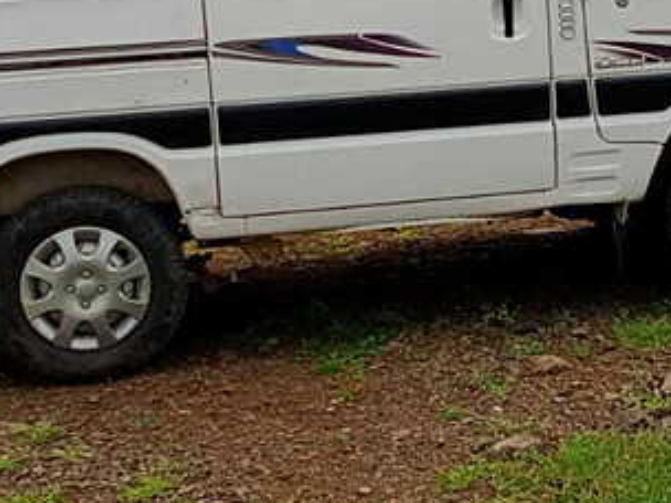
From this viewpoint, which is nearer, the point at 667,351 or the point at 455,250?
the point at 667,351

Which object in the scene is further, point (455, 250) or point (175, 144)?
point (455, 250)

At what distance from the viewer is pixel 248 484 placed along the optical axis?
480cm

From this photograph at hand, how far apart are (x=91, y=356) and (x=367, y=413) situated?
109cm

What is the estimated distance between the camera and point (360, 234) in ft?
25.9

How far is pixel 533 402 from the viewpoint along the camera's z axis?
523 centimetres

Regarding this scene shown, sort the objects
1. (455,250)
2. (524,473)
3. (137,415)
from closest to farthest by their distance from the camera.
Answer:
1. (524,473)
2. (137,415)
3. (455,250)

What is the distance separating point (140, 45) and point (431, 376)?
1524 mm

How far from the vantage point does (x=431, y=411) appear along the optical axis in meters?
5.24

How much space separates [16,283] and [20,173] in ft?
1.27

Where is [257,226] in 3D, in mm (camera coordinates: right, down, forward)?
(-279, -92, 5766)

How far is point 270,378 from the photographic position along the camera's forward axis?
18.8ft

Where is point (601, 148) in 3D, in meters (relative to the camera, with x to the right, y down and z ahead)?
(0.98, -0.38, 5.84)

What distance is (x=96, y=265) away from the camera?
18.8 ft

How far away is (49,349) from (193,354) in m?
0.59

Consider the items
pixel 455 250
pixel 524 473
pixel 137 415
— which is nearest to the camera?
pixel 524 473

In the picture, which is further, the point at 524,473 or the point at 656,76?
the point at 656,76

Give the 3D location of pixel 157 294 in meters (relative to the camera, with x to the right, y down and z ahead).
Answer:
(-0.63, 0.15, 5.77)

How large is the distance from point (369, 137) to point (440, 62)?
1.21 ft

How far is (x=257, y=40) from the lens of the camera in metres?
5.56

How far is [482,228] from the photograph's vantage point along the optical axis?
781 centimetres

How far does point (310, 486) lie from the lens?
15.6 ft

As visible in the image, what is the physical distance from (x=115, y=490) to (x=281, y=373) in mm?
1078
